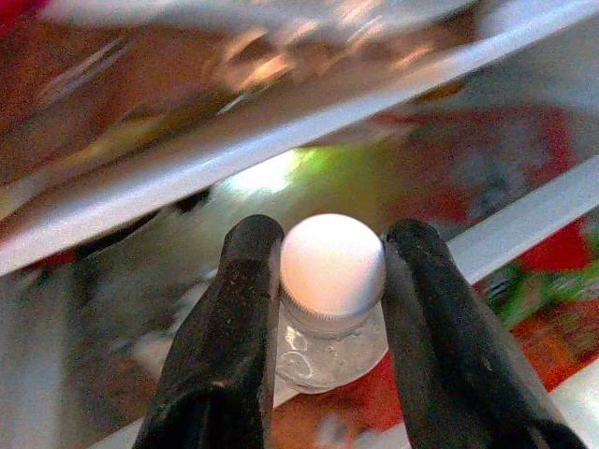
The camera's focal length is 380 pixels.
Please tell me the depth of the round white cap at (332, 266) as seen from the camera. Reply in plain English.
I'd estimate 0.091 m.

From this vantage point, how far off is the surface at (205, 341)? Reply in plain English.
Roughly 0.060 m from the viewpoint.

